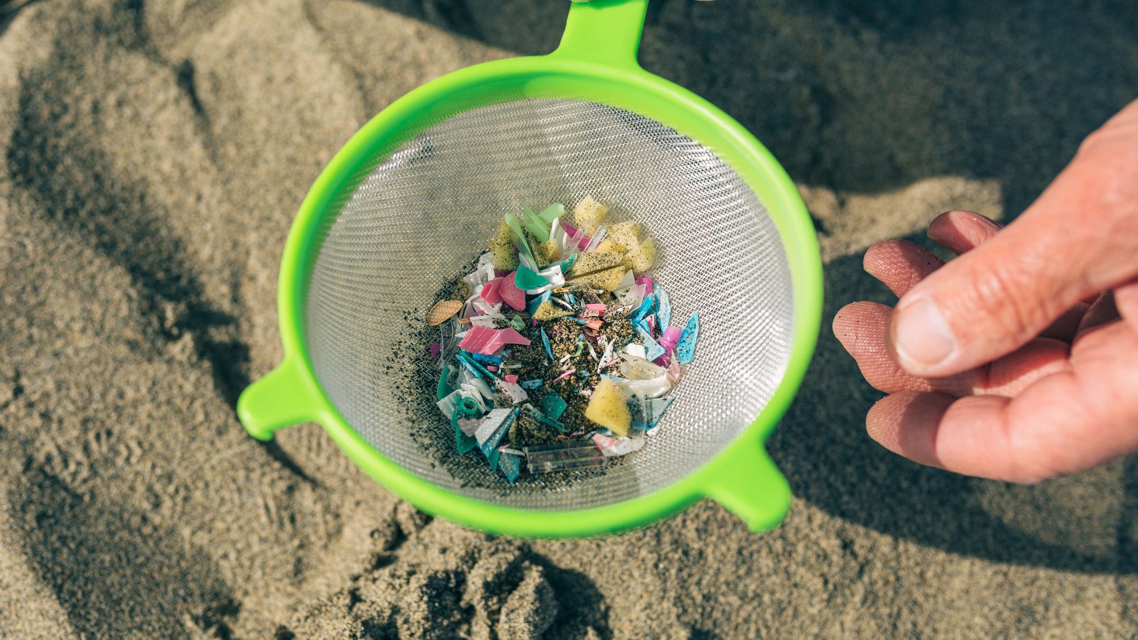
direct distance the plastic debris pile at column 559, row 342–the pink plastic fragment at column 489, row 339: 1.9 cm
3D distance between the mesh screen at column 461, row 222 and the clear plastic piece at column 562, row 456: 7.0 cm
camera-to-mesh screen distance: 21.5 cm
